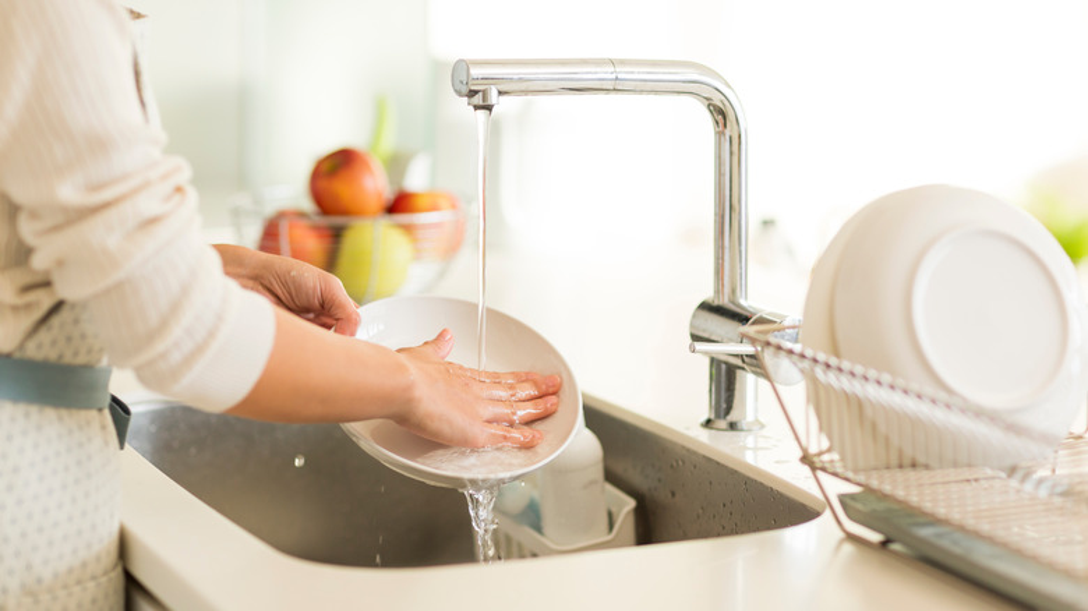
- the wet plate @ [500, 357] - width: 0.20 m
- est. length of the fruit bowl @ [353, 242]: 0.24 m
- width (the white plate @ [963, 317]): 0.21 m
- the red apple @ [349, 184]_width: 0.09 m
- the white plate @ [963, 317] or the yellow fruit @ [366, 264] farther away: the yellow fruit
- depth at the wet plate @ [500, 357]: 1.44 m
- closest between the white dish @ [823, 341] and the fruit bowl @ [353, 242]: the white dish
